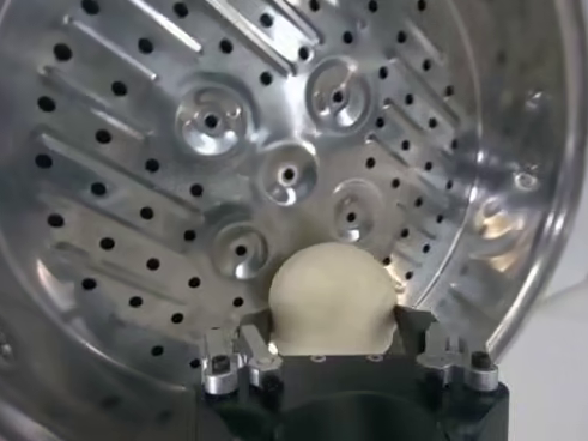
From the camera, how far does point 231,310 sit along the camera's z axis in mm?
236

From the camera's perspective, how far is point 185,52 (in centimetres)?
19.2

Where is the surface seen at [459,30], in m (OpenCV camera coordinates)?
(0.103, -0.118, 0.239)

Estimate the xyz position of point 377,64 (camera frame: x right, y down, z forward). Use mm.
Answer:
(50, -92, 230)

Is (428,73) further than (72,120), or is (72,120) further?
(428,73)

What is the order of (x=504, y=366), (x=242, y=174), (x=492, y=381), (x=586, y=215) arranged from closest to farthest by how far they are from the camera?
1. (x=492, y=381)
2. (x=242, y=174)
3. (x=504, y=366)
4. (x=586, y=215)

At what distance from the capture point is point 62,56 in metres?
0.175

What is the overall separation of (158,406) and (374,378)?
0.507 ft

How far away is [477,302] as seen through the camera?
9.80 inches

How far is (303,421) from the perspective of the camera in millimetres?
129

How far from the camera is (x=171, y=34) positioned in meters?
0.188

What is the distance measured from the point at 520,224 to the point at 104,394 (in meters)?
0.254

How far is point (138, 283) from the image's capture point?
0.702 ft

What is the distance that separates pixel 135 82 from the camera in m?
0.188

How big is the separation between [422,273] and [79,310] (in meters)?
0.212

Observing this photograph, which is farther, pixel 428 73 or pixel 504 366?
pixel 504 366

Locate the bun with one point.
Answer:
(332,296)

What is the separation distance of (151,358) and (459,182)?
0.228m
